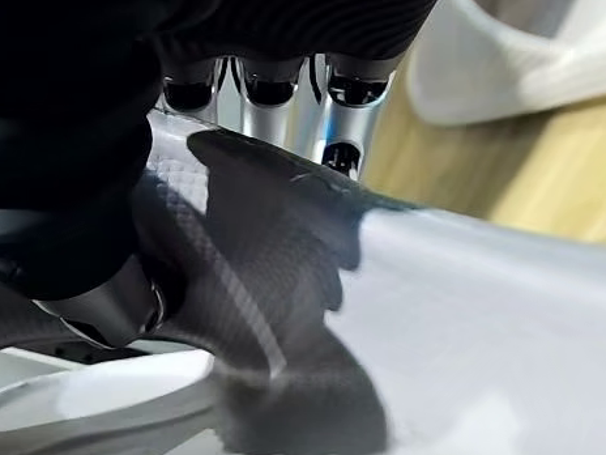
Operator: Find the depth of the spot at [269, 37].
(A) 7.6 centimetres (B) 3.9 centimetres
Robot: A
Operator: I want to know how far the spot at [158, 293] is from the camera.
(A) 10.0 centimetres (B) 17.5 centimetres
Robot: A
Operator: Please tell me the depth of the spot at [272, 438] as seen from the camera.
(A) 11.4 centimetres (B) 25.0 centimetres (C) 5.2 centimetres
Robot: A
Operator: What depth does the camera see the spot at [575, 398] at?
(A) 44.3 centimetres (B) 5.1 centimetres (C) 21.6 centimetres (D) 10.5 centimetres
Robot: D
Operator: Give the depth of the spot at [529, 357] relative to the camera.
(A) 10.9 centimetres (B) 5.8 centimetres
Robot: A
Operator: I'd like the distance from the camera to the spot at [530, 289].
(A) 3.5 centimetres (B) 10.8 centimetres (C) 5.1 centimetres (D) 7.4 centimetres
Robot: B
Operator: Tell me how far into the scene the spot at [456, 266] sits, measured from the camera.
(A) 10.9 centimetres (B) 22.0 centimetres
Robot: A
